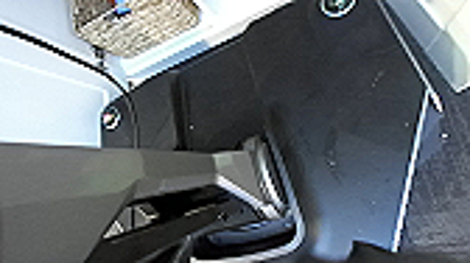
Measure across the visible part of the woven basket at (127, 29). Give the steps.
Actual span ≈ 29.7 cm
Opposite edges: (76, 29), (186, 29)
Apparent span = 186 - 76 = 110 px
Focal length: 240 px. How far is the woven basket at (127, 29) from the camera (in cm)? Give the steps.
Depth = focal length × actual span / apparent span = 240 × 29.7 / 110 = 64.8 cm
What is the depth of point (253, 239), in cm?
42.6
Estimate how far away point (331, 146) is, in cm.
37.3
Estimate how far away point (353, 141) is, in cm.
36.1
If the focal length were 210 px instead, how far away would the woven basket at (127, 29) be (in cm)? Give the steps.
Depth = focal length × actual span / apparent span = 210 × 29.7 / 110 = 56.7 cm
